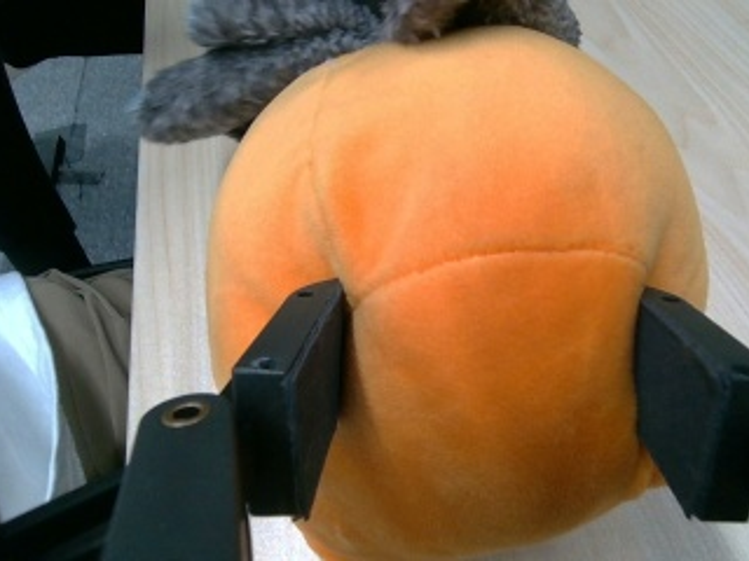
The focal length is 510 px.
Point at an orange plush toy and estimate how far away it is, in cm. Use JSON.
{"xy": [457, 174], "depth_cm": 8.2}
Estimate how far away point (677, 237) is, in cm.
9.8
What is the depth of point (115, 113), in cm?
130.6
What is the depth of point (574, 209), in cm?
8.3
